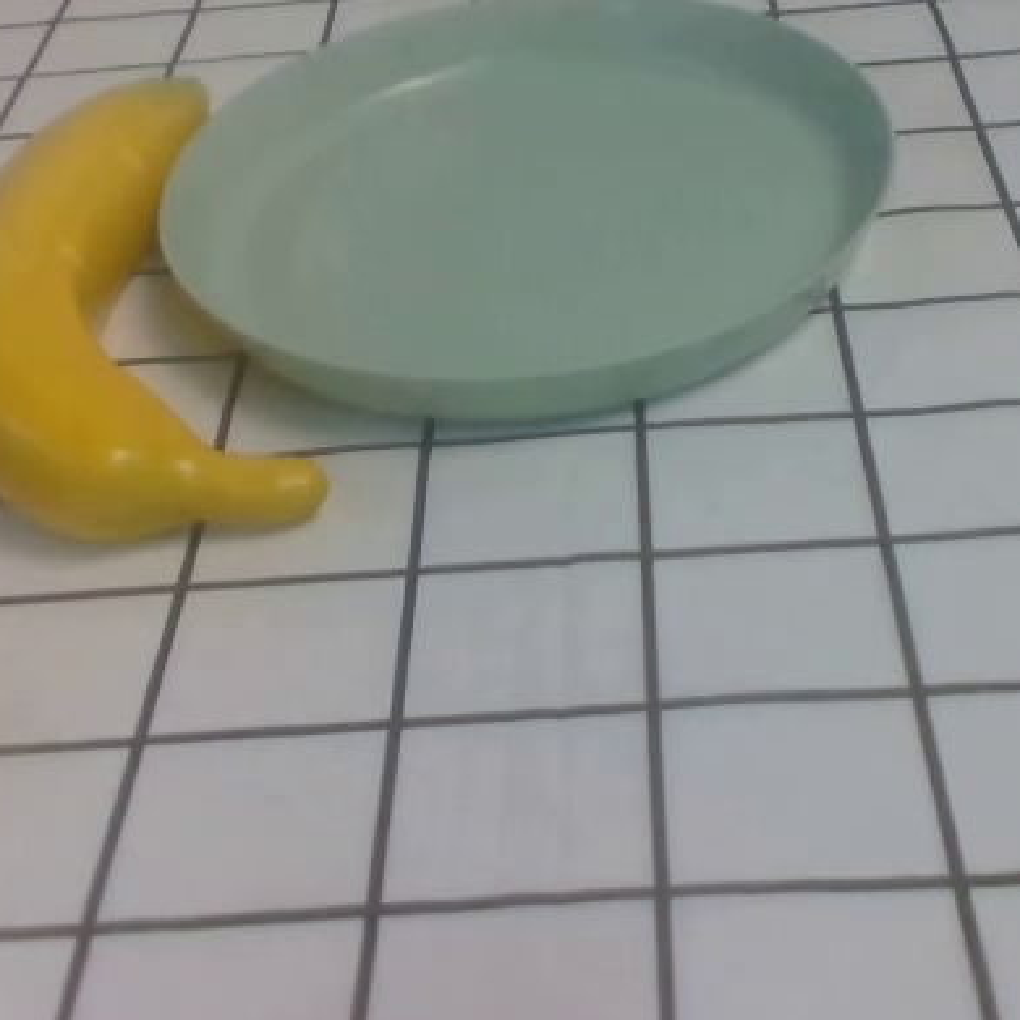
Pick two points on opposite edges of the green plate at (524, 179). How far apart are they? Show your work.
Physical size ≈ 18.3 cm
Edges: (163, 207), (877, 207)
Size in the image = 877 − 163 = 714 px
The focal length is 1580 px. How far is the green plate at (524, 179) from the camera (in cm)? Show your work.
Distance = focal length × physical size / size in the image = 1580 × 18.3 / 714 = 40.5 cm
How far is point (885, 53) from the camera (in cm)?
49.6
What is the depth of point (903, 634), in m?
0.305
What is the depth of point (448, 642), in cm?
31.6
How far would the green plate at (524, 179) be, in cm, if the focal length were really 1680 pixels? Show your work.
Distance = focal length × physical size / size in the image = 1680 × 18.3 / 714 = 43.1 cm
